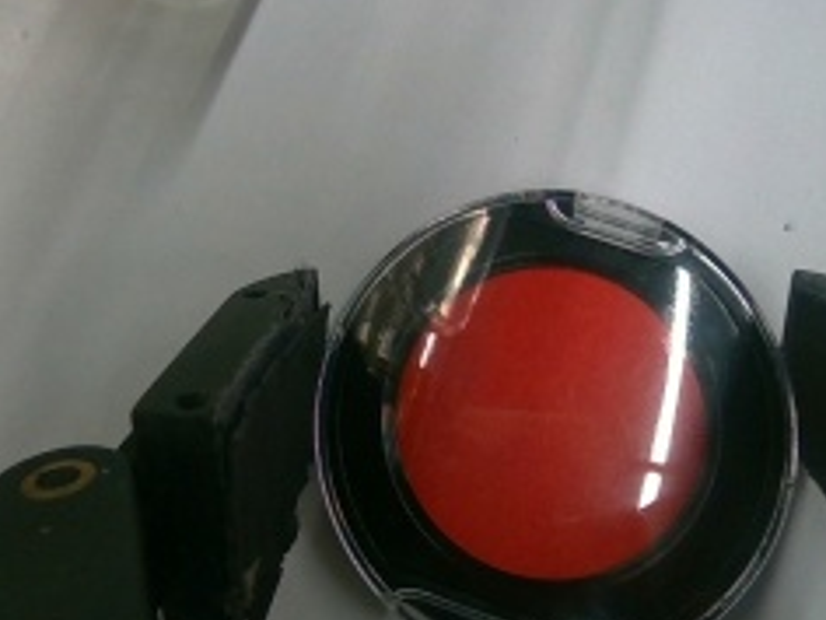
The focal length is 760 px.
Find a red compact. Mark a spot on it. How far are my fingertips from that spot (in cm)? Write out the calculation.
Where the fingertips would meet: pixel (551, 327), depth: about 11.4 cm
Red compact: pixel (554, 429), depth: about 8.6 cm
Ahead = object depth - fingertip depth = 8.6 - 11.4 = -2.8 cm
Right of the fingertips: about -0.2 cm
Down from the fingertips: about 1.0 cm
Total distance = sqrt(ahead^2 + right^2 + down^2) = sqrt((-2.8)^2 + (-0.2)^2 + 1.0^2) = 3.0 cm
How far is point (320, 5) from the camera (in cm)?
12.9
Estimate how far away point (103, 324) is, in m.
0.11
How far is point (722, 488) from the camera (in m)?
0.08
